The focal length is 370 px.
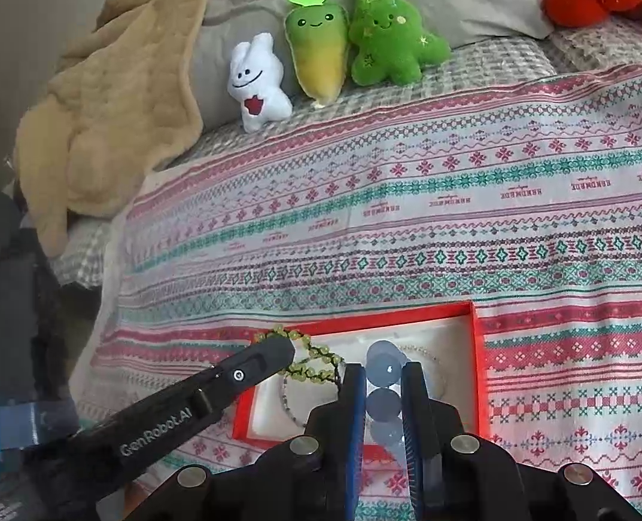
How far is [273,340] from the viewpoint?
19.3 centimetres

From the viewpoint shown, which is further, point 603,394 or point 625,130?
point 625,130

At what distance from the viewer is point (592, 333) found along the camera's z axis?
0.672 ft

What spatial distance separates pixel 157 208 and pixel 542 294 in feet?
2.07

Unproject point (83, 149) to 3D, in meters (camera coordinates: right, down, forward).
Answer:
(-0.694, -0.318, 0.868)

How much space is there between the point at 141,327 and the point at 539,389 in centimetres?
49.9

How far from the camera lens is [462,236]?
0.32m

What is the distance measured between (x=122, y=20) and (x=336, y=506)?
3.898 feet

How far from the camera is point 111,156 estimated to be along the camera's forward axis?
85.5cm

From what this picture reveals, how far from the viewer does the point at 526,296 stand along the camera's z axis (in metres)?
0.25

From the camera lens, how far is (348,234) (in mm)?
380

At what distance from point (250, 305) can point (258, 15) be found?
609 millimetres

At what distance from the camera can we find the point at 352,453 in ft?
0.25

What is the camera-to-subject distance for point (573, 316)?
0.22 metres

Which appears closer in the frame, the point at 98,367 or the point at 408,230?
the point at 408,230

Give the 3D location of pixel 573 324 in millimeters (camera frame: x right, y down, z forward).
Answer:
(177, 45, 214)

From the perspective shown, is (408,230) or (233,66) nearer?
(408,230)

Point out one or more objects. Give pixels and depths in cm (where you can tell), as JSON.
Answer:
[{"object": "beige blanket", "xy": [102, 123], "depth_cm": 84.7}, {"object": "green bead bracelet", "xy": [312, 362]}, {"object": "pale blue bead bracelet", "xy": [383, 368]}]
